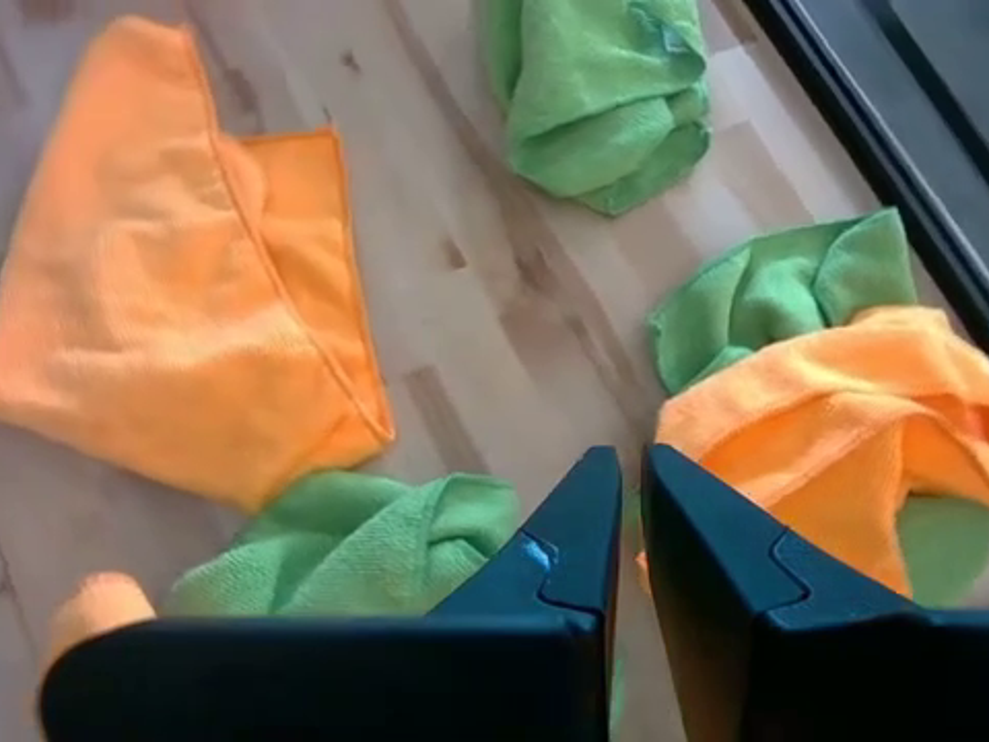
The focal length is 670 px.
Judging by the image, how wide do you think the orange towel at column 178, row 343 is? Somewhere near 18.7 cm.
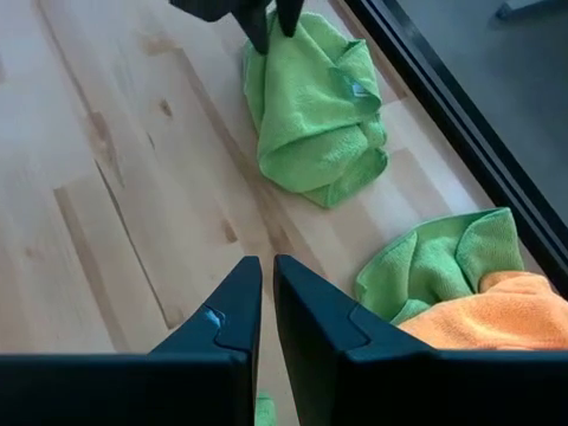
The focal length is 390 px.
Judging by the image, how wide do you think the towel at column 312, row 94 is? Somewhere near 12.9 cm.
